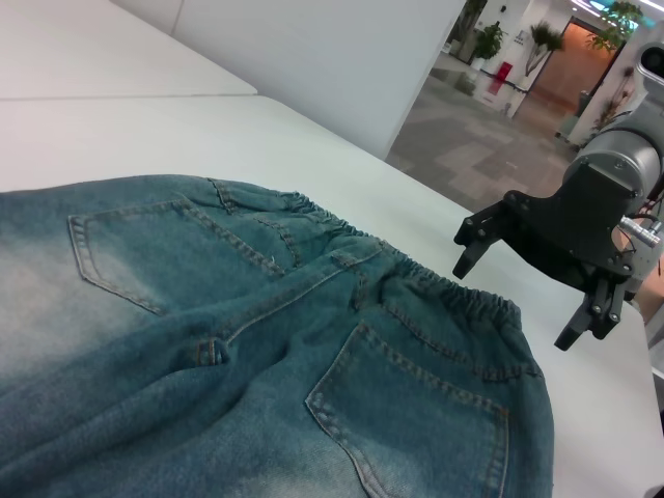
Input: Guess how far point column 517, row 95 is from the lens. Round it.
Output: Roughly 599 cm
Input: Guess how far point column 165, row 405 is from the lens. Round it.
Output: Roughly 28 cm
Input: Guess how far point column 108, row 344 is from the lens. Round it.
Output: Roughly 29 cm
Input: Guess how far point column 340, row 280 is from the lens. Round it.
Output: Roughly 48 cm
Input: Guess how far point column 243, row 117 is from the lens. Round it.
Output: Roughly 77 cm
